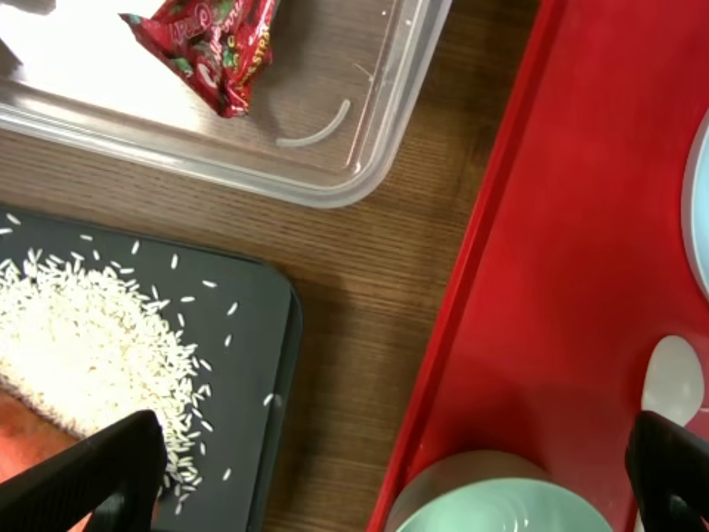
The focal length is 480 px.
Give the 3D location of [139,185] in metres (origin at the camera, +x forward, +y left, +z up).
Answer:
(0.231, 0.099, 0.037)

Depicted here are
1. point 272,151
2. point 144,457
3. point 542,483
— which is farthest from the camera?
point 272,151

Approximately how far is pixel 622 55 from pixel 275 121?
0.551 ft

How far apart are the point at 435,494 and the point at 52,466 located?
0.548 feet

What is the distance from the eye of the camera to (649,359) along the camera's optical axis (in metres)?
0.238

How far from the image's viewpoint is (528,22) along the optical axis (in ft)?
0.718

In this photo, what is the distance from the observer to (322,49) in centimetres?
22.0

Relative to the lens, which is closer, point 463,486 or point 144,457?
point 144,457

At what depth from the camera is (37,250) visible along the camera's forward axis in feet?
0.759

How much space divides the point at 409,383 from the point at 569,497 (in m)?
0.089

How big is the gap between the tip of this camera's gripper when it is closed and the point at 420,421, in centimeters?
15.9

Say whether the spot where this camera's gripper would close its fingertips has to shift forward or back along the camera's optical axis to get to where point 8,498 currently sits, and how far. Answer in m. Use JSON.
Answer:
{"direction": "back", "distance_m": 0.029}

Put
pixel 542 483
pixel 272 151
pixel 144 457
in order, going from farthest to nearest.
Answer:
1. pixel 272 151
2. pixel 542 483
3. pixel 144 457

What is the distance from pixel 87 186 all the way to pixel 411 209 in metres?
0.150

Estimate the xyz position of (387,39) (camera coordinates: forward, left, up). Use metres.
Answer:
(0.219, -0.016, 0.104)

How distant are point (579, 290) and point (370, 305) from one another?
0.107 metres

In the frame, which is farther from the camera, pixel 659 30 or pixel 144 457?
pixel 659 30

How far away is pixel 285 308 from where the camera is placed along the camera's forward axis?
23.7 centimetres

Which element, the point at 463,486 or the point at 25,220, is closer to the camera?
the point at 463,486

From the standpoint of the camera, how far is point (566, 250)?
0.231 meters

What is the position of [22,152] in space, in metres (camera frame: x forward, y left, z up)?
(0.229, 0.148, 0.051)

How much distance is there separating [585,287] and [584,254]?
0.017 meters

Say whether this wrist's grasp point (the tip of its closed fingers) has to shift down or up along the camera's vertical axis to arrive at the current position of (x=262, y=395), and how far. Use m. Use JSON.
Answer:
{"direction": "down", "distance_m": 0.030}

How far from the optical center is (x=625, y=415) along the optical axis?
0.244 metres

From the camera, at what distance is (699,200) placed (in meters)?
0.223

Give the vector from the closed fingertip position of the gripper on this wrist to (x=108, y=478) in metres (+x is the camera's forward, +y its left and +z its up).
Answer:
(-0.013, 0.048, -0.001)

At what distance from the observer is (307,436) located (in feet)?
0.820
